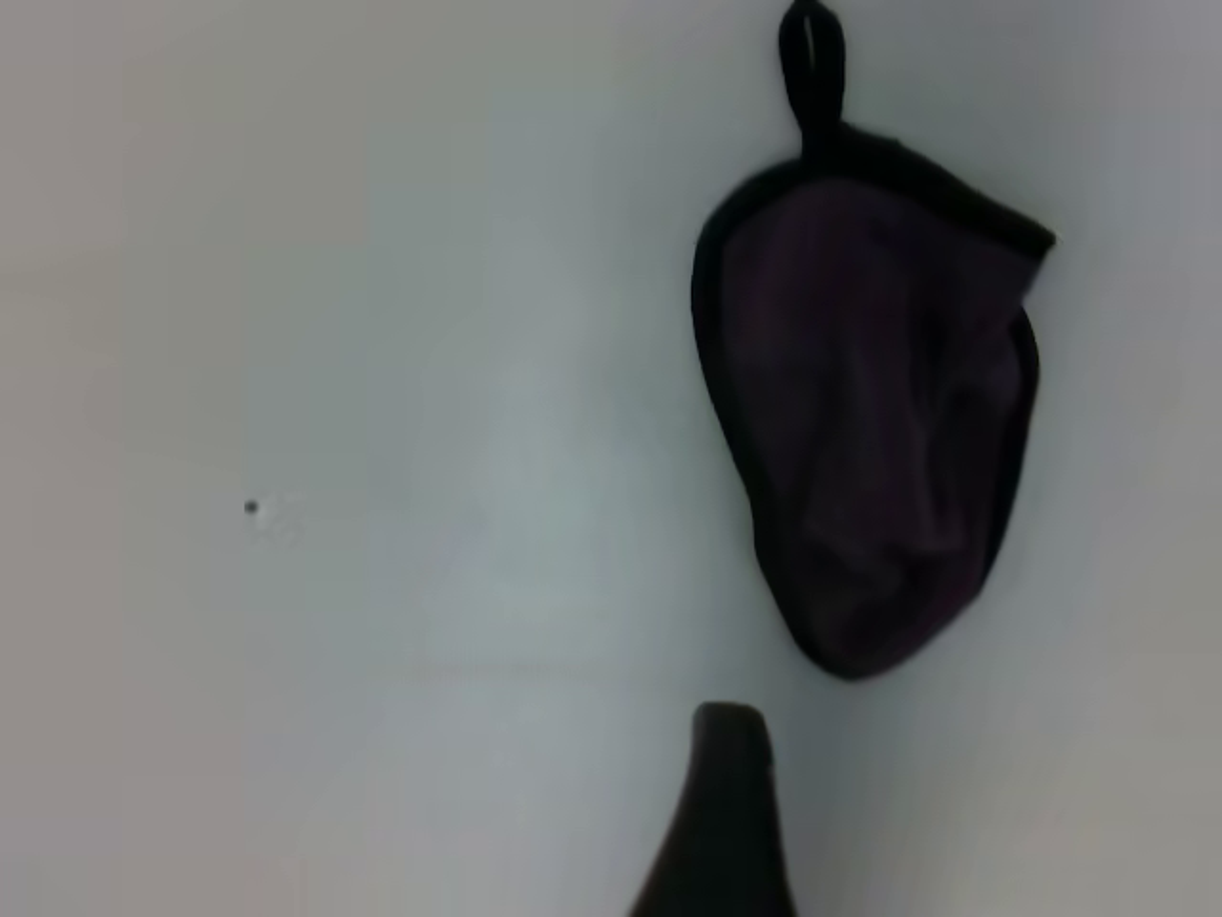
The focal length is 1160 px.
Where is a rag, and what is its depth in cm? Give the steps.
Location: (869, 430)
Edge pixels: (828, 671), (885, 137)
Size in pixels = √((885 - 828)² + (671 - 137)²) = 537 px
Physical size ≈ 17.5 cm
Depth = focal length × physical size / size in pixels = 1160 × 17.5 / 537 = 37.8 cm
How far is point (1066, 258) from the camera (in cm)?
37.6
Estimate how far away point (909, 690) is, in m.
0.408
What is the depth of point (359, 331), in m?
0.376
